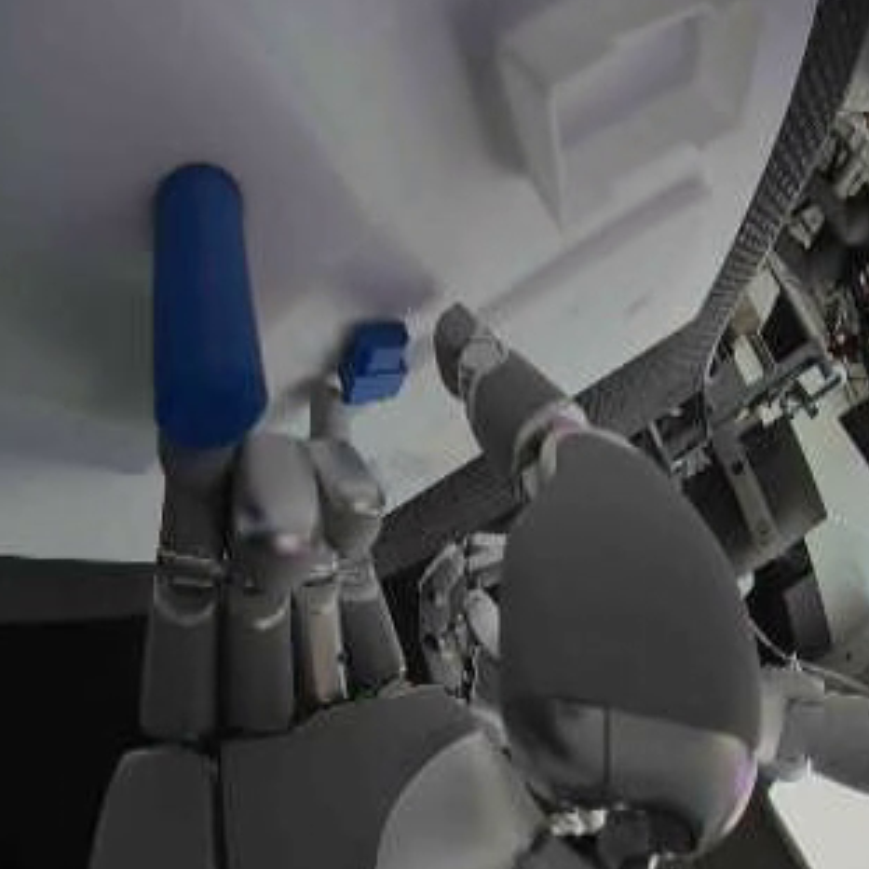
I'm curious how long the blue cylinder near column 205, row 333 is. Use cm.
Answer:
4 cm
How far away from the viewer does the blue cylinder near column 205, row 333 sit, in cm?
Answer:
4 cm
